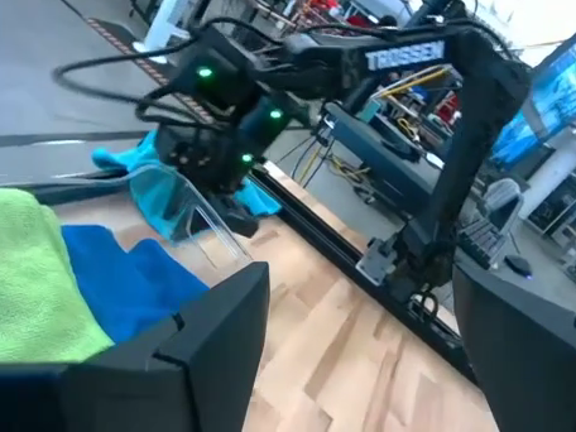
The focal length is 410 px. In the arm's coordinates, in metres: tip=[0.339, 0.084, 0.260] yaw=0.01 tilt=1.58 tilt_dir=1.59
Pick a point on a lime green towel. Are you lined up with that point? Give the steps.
Lime green towel: at (1, 307)
Where the gripper would land if lowered vertically: below the picture
Error right in the picture ≈ -0.113 m
Error up in the picture ≈ 0.097 m
Picture right, in the arm's axes = (cos(yaw), sin(yaw)) = (cos(0.01), sin(0.01)) = (1.000, 0.010)
Picture up, in the arm's axes = (-sin(yaw), cos(yaw)) = (-0.010, 1.000)
Move = error right · picture right + error up · picture up = -0.113 · (1.000, 0.010) + 0.097 · (-0.010, 1.000) = (-0.114, 0.096) m
Goal = tip + move = (0.339, 0.084) + (-0.114, 0.096) = (0.225, 0.180) m
Length of the move = √((-0.114)² + 0.096²) = 0.149 m
Lined up (within 0.02 m)? 0.149 ≥ 0.02, so no
